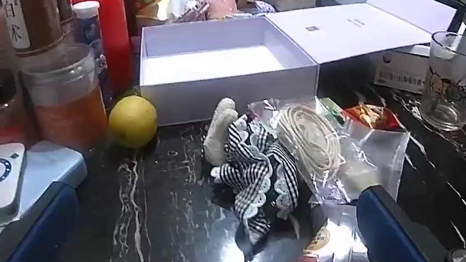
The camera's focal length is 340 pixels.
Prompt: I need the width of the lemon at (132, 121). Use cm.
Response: 5.2 cm

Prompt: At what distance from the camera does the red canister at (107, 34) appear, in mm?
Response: 440 mm

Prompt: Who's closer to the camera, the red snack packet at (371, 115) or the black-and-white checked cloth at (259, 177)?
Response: the black-and-white checked cloth

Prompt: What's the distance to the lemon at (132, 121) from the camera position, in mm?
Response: 345 mm

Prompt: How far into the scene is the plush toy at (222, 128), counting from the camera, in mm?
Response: 313 mm

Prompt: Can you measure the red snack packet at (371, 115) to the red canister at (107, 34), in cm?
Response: 35.0 cm

